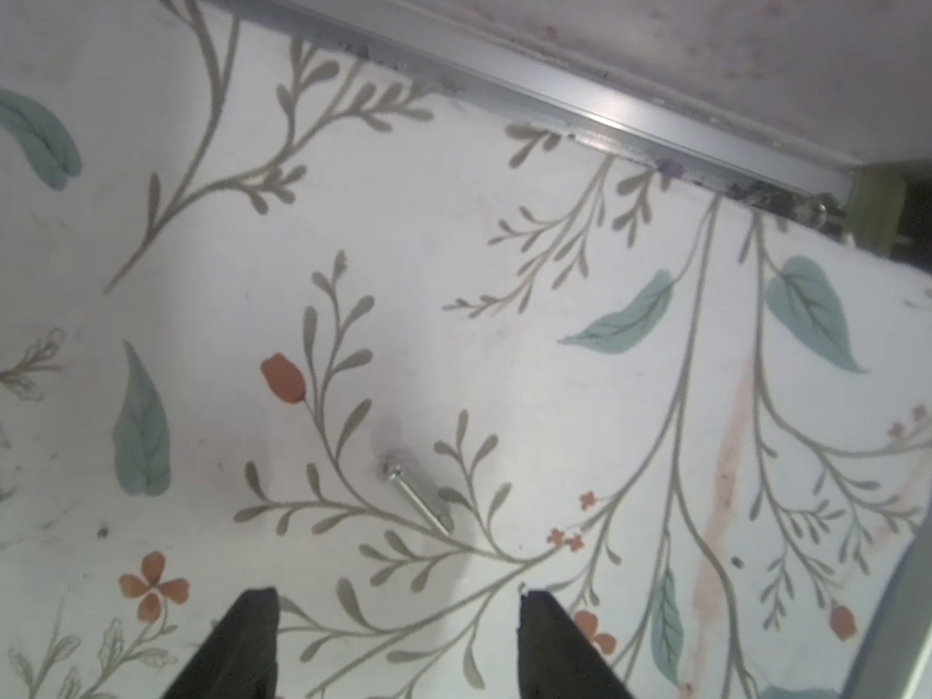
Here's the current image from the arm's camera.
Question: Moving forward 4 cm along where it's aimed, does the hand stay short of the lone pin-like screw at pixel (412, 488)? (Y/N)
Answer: N

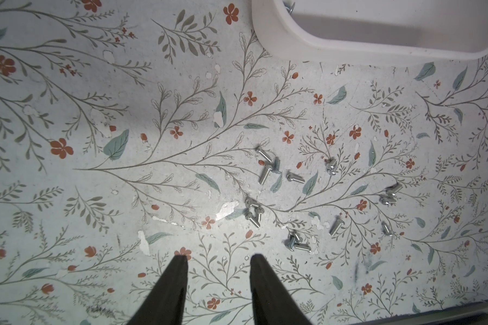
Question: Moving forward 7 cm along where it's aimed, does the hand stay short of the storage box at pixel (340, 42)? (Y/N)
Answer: Y

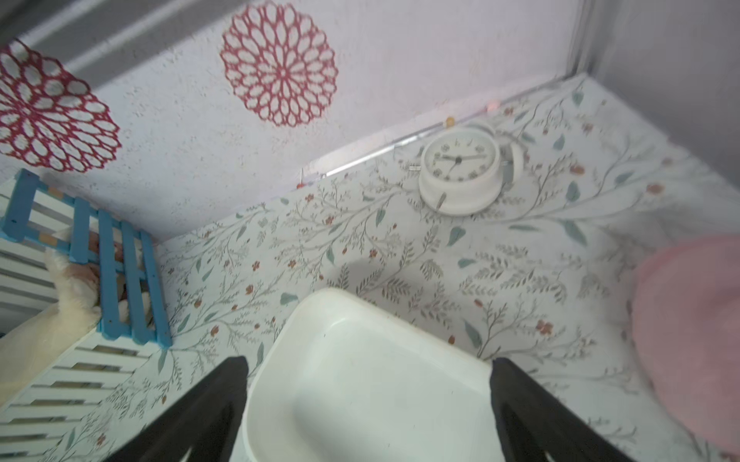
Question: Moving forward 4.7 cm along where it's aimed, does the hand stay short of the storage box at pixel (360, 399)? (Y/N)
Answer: Y

